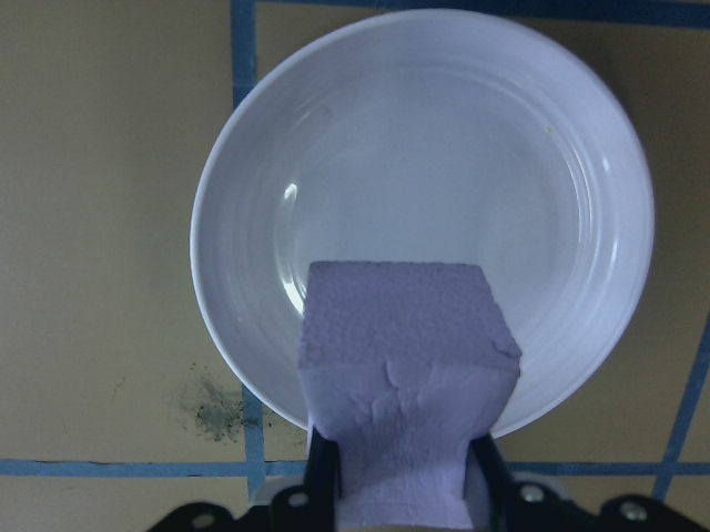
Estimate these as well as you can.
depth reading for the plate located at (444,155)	228 millimeters
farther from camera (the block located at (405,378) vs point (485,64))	point (485,64)
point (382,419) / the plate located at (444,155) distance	130 millimeters
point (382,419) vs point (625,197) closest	point (382,419)
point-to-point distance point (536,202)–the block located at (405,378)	137 millimeters
